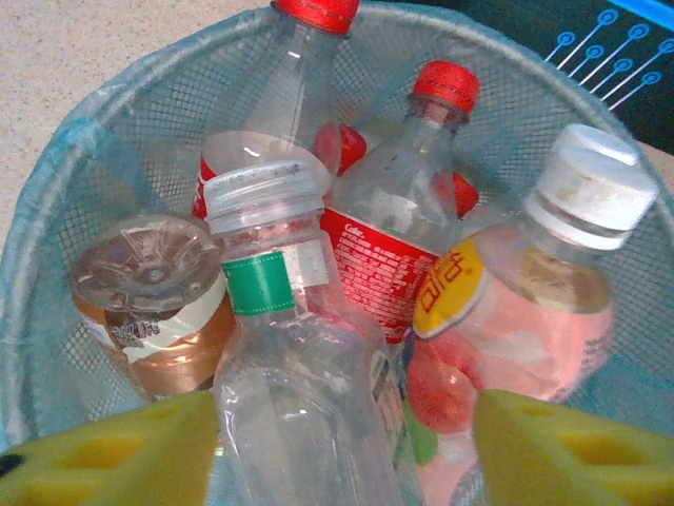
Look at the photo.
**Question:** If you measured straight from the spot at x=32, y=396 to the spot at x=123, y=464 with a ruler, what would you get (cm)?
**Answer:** ~9.4 cm

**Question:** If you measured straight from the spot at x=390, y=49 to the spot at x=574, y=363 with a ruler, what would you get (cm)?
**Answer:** ~15.4 cm

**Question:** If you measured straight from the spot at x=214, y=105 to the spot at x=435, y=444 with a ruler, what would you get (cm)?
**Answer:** ~16.1 cm

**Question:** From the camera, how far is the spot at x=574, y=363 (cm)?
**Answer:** ~12.5 cm

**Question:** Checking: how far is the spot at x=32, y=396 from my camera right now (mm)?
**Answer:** ~128 mm

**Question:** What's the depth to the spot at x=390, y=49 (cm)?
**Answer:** ~19.2 cm

